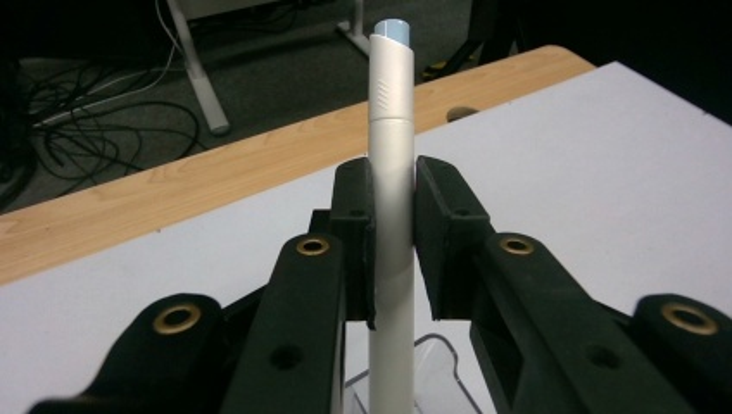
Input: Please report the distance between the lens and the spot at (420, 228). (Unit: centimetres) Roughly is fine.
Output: The depth is 9cm.
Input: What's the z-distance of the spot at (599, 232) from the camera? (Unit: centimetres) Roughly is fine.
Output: It's roughly 33cm from the lens.
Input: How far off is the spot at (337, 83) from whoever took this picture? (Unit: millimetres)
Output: It's 1606mm away.
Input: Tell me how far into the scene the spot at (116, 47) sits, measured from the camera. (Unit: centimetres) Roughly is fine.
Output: The spot at (116, 47) sits about 151cm away.
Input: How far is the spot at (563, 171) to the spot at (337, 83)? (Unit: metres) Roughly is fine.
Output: The distance is about 1.36m.
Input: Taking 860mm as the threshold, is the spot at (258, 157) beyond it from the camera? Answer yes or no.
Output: No
